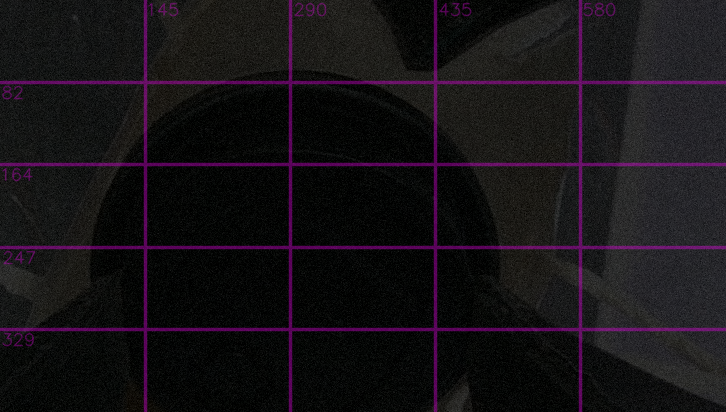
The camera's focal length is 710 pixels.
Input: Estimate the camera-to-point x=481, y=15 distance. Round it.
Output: 0.23 m
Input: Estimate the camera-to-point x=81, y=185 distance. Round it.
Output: 0.41 m
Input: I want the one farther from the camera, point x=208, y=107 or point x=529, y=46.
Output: point x=529, y=46
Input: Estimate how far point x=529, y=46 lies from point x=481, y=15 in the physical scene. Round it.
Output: 0.03 m
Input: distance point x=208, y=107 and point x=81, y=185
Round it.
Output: 0.30 m
